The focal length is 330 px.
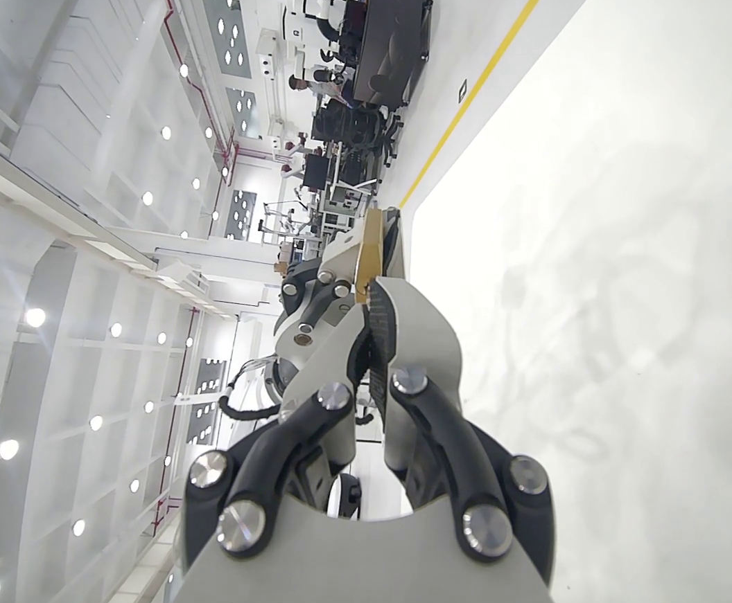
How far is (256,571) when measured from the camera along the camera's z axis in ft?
0.20

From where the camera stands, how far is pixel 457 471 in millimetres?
78

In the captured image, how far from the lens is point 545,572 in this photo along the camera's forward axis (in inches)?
2.68

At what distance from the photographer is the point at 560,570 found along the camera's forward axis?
0.27 meters

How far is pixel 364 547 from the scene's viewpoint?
6.7 cm

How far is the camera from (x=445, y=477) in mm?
79

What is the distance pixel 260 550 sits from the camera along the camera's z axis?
2.55 inches

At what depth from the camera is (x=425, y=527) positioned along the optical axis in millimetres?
70
